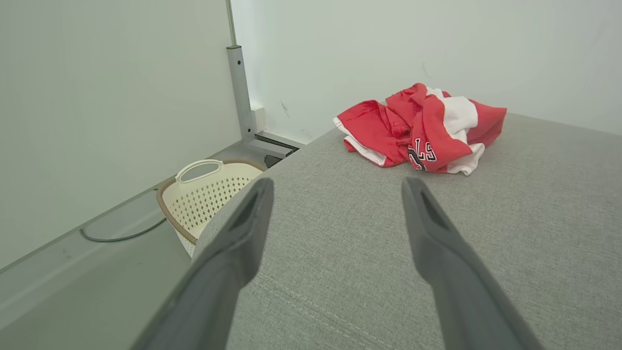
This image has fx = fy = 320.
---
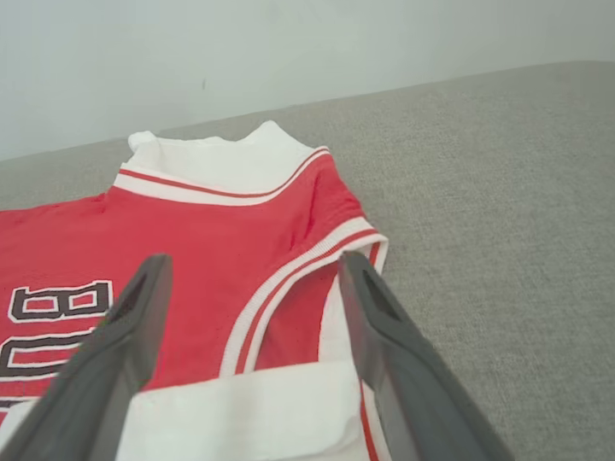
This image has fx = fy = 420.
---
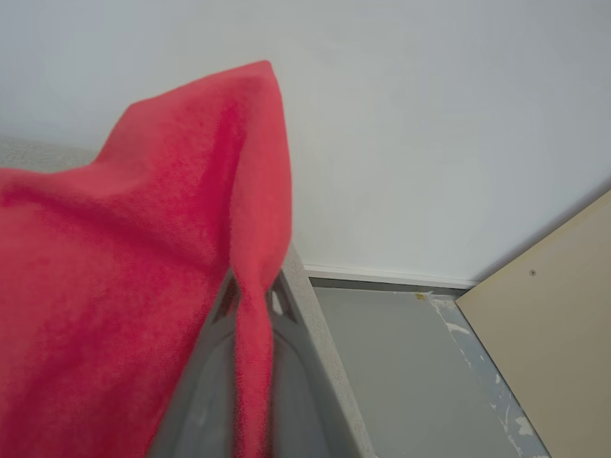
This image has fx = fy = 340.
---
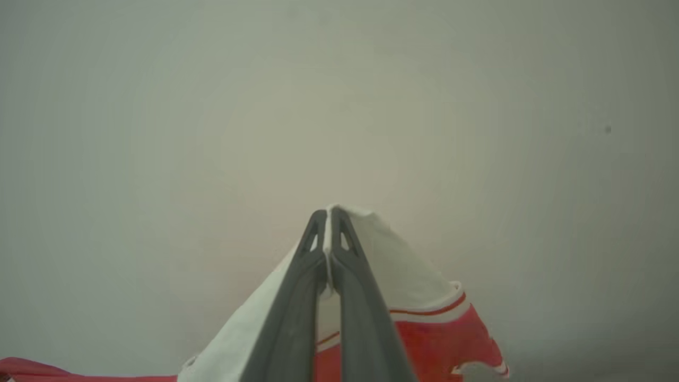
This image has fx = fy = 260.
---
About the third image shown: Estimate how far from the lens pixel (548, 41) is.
It's 465 mm away.
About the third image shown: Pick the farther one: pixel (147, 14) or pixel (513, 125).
Pixel (513, 125) is further.
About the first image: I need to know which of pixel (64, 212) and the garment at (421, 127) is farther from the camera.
That would be pixel (64, 212).
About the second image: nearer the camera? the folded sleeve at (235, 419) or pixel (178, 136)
The closer one is the folded sleeve at (235, 419).
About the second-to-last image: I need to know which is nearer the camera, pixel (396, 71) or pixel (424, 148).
Pixel (396, 71) is closest.
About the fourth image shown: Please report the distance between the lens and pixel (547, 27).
The depth is 239 mm.
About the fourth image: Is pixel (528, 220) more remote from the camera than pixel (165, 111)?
nope
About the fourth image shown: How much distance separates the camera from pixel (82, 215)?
Looks like 431 mm.
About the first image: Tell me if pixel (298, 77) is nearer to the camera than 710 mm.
nope
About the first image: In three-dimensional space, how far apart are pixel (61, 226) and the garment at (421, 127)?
About 783 mm.
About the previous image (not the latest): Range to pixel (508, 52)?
Depth: 462 mm.
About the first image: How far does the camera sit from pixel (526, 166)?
Approximately 337 mm.
